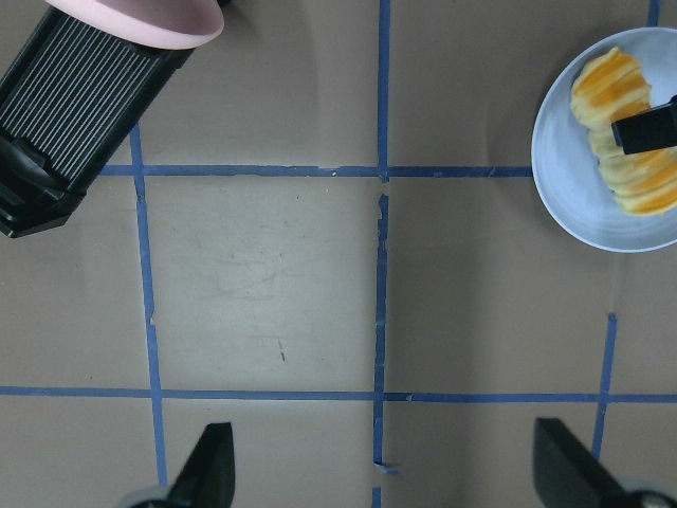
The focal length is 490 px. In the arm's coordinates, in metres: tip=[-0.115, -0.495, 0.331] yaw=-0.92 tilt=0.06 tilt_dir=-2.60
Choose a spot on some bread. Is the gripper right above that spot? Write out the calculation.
Bread: at (609, 93)
Going straight down, the gripper lands at: (358, 255)
Error right in the picture ≈ 0.214 m
Error up in the picture ≈ 0.145 m
Picture right, in the arm's axes = (cos(yaw), sin(yaw)) = (cos(-0.92), sin(-0.92)) = (0.606, -0.796)
Picture up, in the arm's axes = (-sin(yaw), cos(yaw)) = (0.796, 0.606)
Move = error right · picture right + error up · picture up = 0.214 · (0.606, -0.796) + 0.145 · (0.796, 0.606) = (0.245, -0.082) m
Target = tip + move = (-0.115, -0.495) + (0.245, -0.082) = (0.130, -0.577) m
Distance to move = √(0.245² + (-0.082)²) = 0.258 m
Lined up (within 0.02 m)? 0.258 ≥ 0.02, so no
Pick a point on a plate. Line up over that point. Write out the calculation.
Plate: at (577, 191)
Going straight down, the gripper lands at: (358, 255)
Error right in the picture ≈ 0.212 m
Error up in the picture ≈ 0.061 m
Picture right, in the arm's axes = (cos(yaw), sin(yaw)) = (cos(-0.92), sin(-0.92)) = (0.606, -0.796)
Picture up, in the arm's axes = (-sin(yaw), cos(yaw)) = (0.796, 0.606)
Move = error right · picture right + error up · picture up = 0.212 · (0.606, -0.796) + 0.061 · (0.796, 0.606) = (0.177, -0.132) m
Target = tip + move = (-0.115, -0.495) + (0.177, -0.132) = (0.062, -0.627) m
Distance to move = √(0.177² + (-0.132)²) = 0.221 m
Already lined up (within 0.02 m)? 0.221 ≥ 0.02, so no
